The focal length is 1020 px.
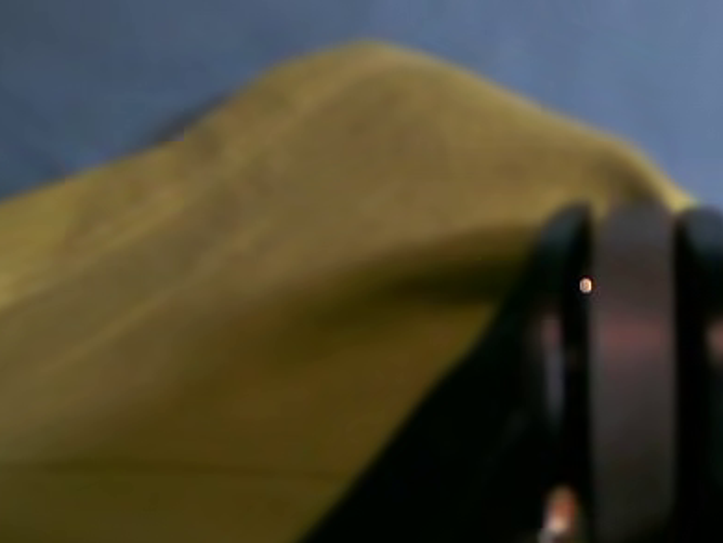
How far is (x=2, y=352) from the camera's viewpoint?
17.1cm

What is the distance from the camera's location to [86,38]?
216 mm

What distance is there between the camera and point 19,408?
0.560 ft

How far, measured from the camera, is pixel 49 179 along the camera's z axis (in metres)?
0.214

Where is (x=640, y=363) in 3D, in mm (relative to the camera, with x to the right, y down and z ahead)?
(25, 8, 90)

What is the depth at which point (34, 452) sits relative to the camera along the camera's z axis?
171mm

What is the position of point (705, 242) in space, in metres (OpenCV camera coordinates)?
(0.034, -0.003, 0.097)

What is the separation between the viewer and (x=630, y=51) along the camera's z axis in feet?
0.618

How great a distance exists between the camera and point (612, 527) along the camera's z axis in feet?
0.298

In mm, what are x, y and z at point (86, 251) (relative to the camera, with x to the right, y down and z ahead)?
(-38, -2, 168)

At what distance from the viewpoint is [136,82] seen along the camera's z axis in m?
0.212

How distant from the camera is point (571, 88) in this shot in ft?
0.625
